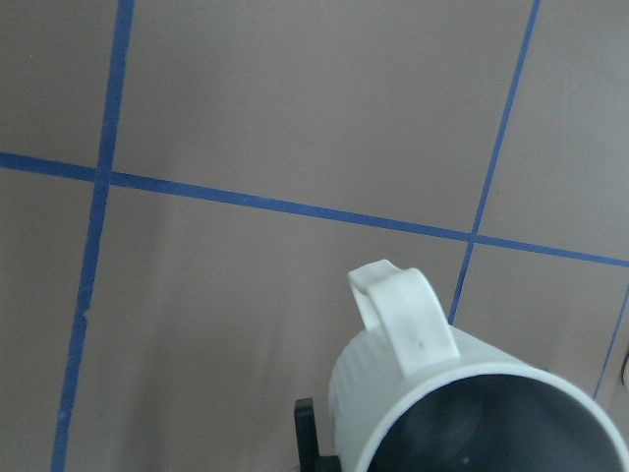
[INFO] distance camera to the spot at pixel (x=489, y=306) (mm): 574
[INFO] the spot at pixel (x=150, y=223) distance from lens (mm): 347
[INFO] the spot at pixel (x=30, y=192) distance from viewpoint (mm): 304
